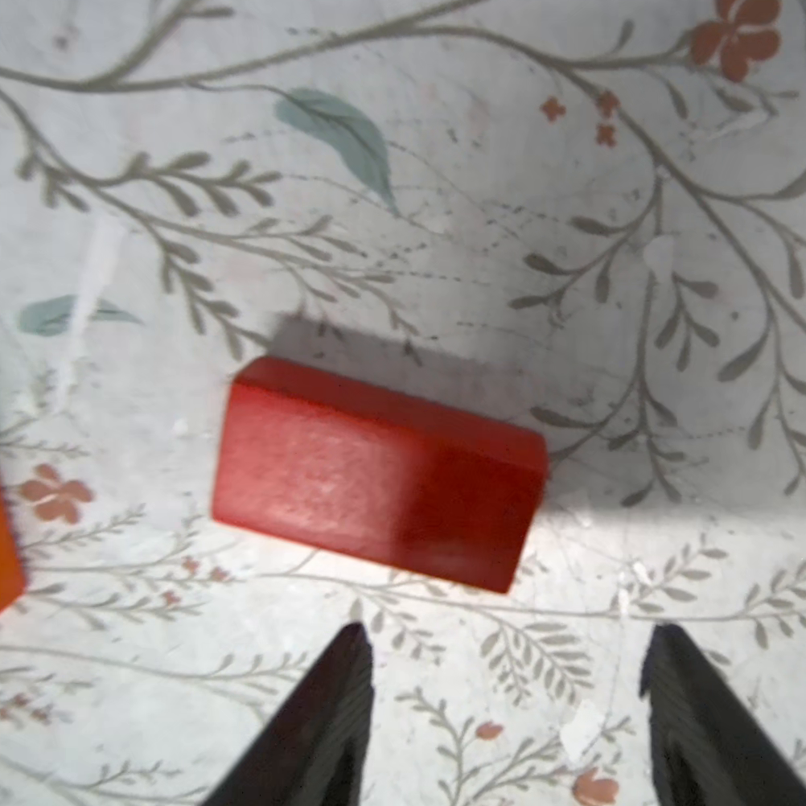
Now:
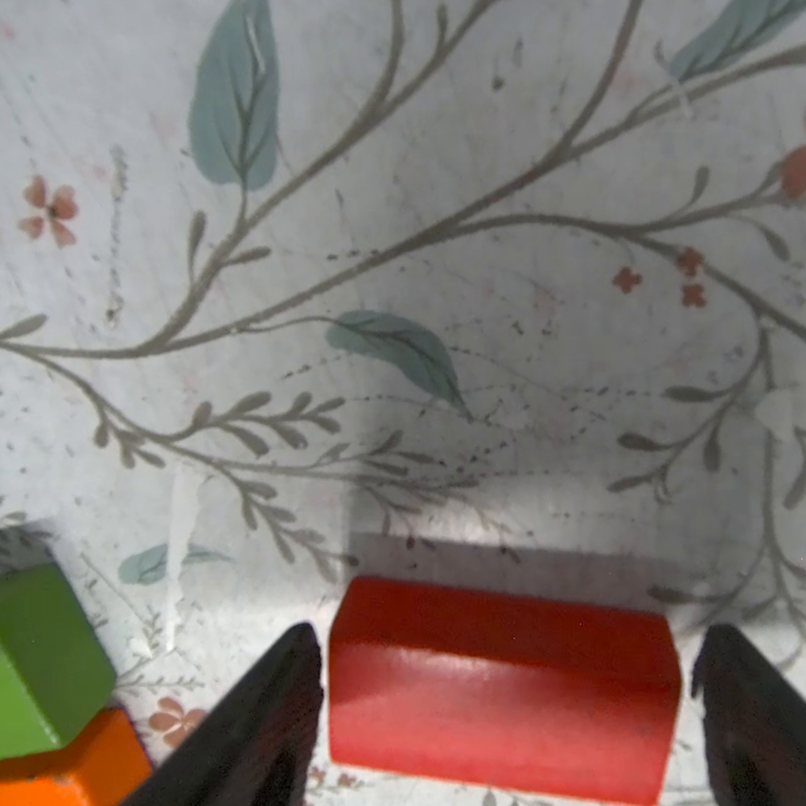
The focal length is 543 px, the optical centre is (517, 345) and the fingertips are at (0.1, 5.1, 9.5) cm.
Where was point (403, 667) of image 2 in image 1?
[294, 430]
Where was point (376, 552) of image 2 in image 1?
[287, 335]
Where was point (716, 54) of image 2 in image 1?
out of view
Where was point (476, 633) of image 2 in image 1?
[369, 409]
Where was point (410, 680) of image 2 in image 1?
[299, 442]
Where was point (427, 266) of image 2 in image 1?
[379, 59]
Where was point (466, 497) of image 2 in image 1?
[381, 292]
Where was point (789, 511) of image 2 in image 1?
[659, 351]
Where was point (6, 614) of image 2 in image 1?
out of view
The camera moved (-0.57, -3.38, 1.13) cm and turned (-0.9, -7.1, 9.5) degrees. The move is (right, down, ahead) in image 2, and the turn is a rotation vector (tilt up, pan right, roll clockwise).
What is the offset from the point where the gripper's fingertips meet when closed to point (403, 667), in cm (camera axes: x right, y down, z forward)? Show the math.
Match in image 1: (294, 430)
Lens distortion: small
With the camera's turn undone = (294, 430) rotated by (0.9, 7.1, -9.5) degrees = (385, 447)
Shift in y = 447 - 667 = -220 px
Pixels from centre = 447 - 345 = 102 px
Depth = (focal length * move down - pixels from centre * move ahead) / shift = (543 * (-3.38) - 102 * 1.13) / (-220) = (-1835.34 - 115.26) / (-220) = -1950.6 / (-220) = 8.9 cm
Right of the camera ≈ -1.9 cm
Down from the camera ≈ 4.9 cm
From the fingertips = (right, down, depth) - fingertips = (-1.9, 4.9, 8.9) - (0.1, 5.1, 9.5) = (-2.0, -0.2, -0.6) cm
Between the fingers? yes
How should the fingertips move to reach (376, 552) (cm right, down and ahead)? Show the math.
Match in image 1: (287, 335)
Lens distortion: small
With the camera's turn undone = (287, 335) rotated by (0.9, 7.1, -9.5) degrees = (363, 358)
Shift in y = 358 - 552 = -194 px
Pixels from centre = 358 - 345 = 13 px
Depth = (focal length * move down - pixels from centre * move ahead) / shift = (543 * (-3.38) - 13 * 1.13) / (-194) = (-1835.34 - 14.69) / (-194) = -1850.03 / (-194) = 9.5 cm
Right of the camera ≈ -2.5 cm
Down from the camera ≈ 3.4 cm
From the fingertips = (right, down, depth) - fingertips = (-2.5, 3.4, 9.5) - (0.1, 5.1, 9.5) = (-2.6, -1.7, 0.0) cm
Between the fingers? maybe
